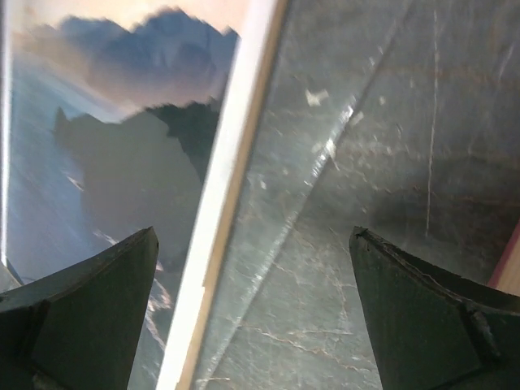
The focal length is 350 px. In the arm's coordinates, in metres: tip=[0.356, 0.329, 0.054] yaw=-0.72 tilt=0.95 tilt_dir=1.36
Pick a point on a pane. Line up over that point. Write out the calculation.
Pane: at (123, 62)
Going straight down, the gripper lands at: (293, 223)
Gap right in the image: about -0.128 m
Gap up in the image: about 0.097 m
Image right, in the arm's axes = (cos(yaw), sin(yaw)) = (cos(-0.72), sin(-0.72)) = (0.752, -0.659)
Image up, in the arm's axes = (-sin(yaw), cos(yaw)) = (0.659, 0.752)
Move = gap right * image right + gap up * image up = -0.128 * (0.752, -0.659) + 0.097 * (0.659, 0.752) = (-0.032, 0.157) m
Target = tip + move = (0.356, 0.329) + (-0.032, 0.157) = (0.324, 0.486) m
Length of the move = sqrt((-0.032)^2 + 0.157^2) = 0.160 m
Lined up before moving (within 0.02 m)? 0.160 >= 0.02, so no
